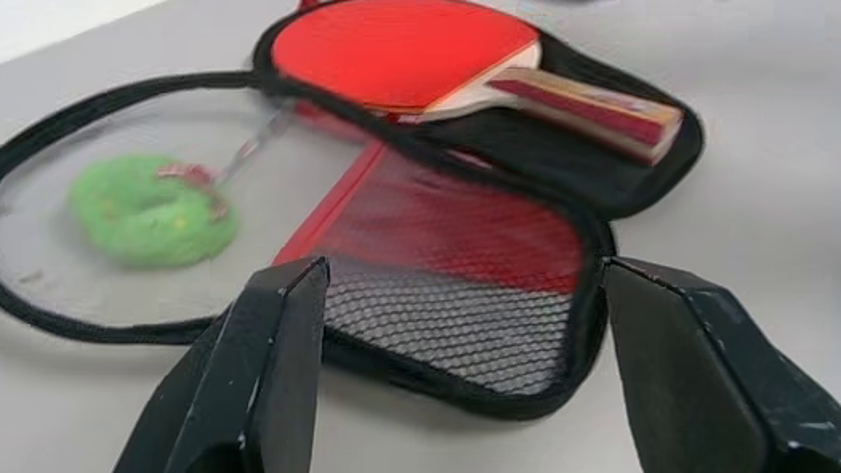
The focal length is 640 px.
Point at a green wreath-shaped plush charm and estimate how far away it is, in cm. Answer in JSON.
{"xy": [149, 209], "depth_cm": 27.2}
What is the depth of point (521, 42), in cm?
39.4
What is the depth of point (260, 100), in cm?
36.1
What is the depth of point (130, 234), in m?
0.262
